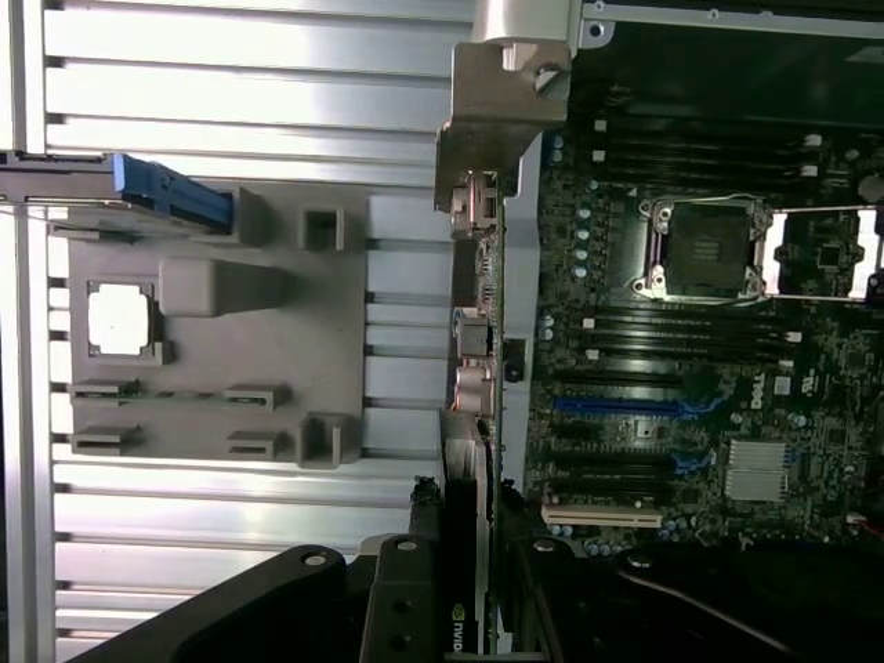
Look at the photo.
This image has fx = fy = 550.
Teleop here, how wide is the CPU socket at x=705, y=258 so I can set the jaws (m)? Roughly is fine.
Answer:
approximately 0.08 m
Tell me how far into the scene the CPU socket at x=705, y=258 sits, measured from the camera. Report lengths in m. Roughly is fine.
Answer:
approximately 0.39 m
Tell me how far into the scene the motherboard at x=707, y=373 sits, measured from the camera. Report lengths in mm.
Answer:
approximately 397 mm
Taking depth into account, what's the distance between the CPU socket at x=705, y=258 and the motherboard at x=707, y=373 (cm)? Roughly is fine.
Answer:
approximately 8 cm
